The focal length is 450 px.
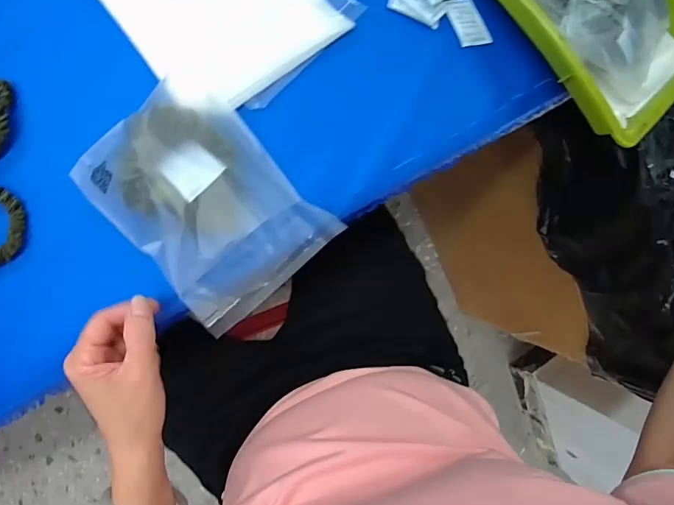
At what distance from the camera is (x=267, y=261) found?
34.1cm

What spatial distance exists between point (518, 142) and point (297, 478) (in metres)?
0.54

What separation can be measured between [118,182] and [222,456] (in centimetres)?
32.2

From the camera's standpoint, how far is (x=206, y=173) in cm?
28.6

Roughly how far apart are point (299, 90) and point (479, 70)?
0.554 ft

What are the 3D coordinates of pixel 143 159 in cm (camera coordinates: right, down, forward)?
(-12.8, -6.5, 28.0)

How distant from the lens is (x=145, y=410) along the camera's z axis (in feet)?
0.87

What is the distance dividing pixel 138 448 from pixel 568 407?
0.98 m

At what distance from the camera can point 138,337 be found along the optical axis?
269mm

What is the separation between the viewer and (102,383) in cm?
26.0

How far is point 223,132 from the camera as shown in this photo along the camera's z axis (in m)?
0.30

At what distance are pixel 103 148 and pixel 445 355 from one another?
0.42 m

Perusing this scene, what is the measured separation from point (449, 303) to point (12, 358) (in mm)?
1044

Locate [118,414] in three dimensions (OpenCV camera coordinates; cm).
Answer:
(-14.3, 10.8, 26.2)

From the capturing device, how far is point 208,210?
27.9cm

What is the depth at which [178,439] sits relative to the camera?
1.543 feet

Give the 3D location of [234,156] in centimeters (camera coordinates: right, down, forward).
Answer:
(-6.8, -6.6, 30.0)

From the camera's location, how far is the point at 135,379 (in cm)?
26.3
